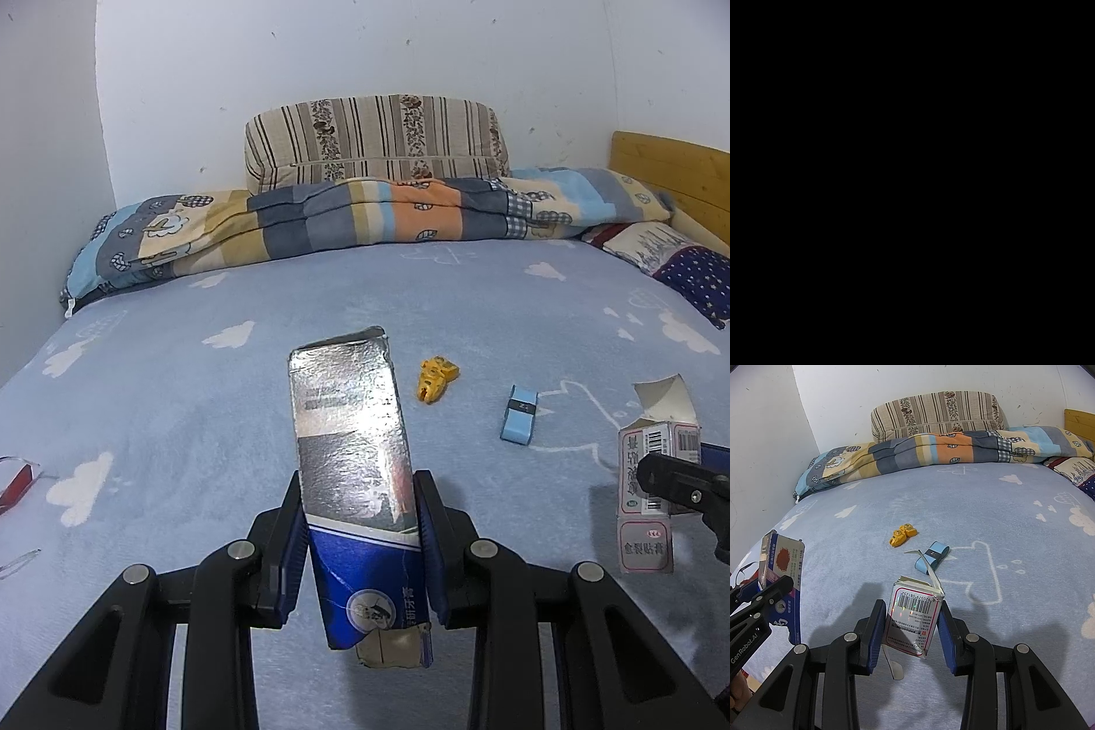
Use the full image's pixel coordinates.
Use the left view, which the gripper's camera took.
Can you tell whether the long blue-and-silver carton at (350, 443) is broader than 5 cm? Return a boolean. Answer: false
